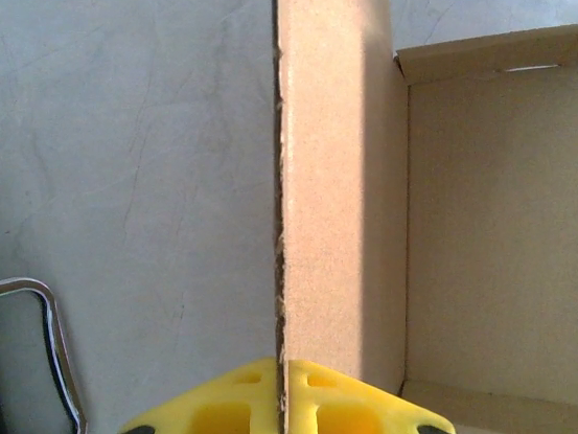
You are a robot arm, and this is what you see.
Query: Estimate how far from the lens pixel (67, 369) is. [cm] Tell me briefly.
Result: 22.5 cm or so.
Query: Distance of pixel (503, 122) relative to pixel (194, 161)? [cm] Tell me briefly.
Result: Straight line: 18.1 cm.
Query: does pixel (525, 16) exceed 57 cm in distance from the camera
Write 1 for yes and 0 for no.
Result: 0
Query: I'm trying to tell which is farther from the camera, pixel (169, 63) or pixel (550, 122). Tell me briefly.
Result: Pixel (169, 63), by depth.
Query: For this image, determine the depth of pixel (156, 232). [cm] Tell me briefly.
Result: Approximately 24.7 cm.
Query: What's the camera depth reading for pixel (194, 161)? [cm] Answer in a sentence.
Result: The camera is 25.6 cm from pixel (194, 161).
